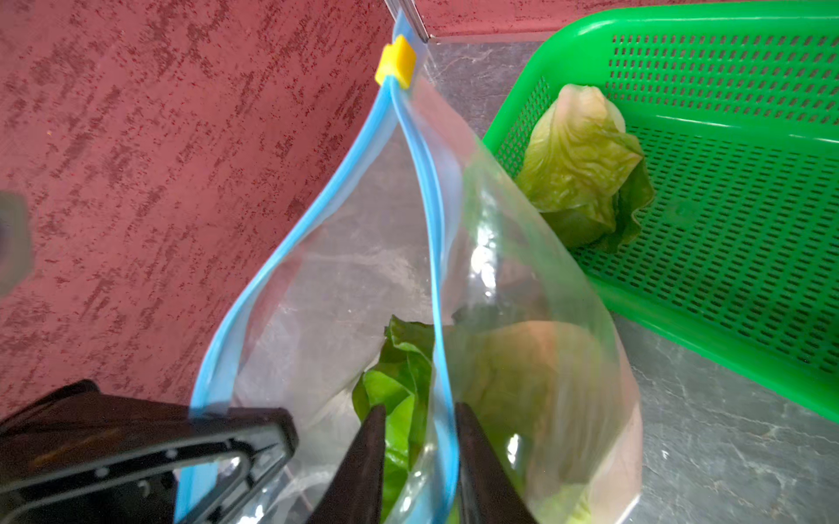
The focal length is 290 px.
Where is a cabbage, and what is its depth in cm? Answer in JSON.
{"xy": [584, 175], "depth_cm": 25.4}
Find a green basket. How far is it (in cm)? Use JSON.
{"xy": [718, 77], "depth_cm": 28.0}
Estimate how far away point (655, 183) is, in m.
0.315
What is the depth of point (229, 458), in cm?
9.4
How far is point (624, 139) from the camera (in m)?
0.250
